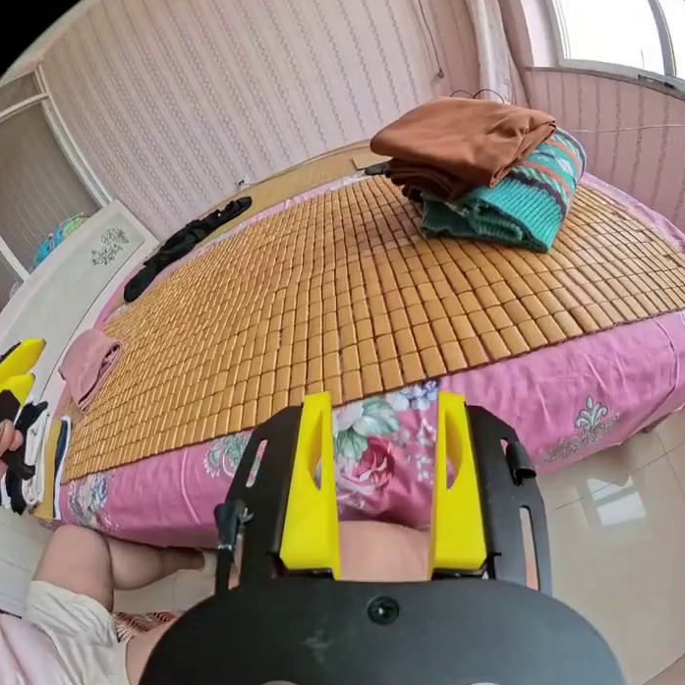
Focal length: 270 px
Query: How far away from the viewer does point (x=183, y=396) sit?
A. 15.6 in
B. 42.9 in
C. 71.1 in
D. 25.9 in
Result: A.
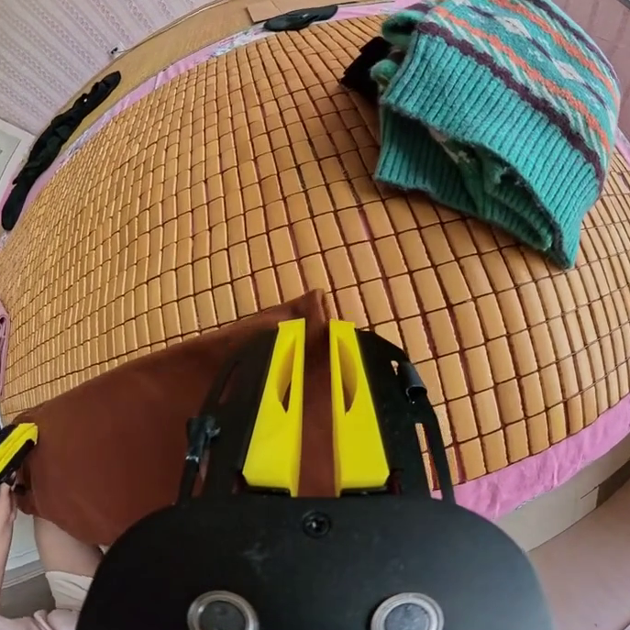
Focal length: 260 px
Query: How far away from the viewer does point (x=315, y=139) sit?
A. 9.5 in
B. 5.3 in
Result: A.
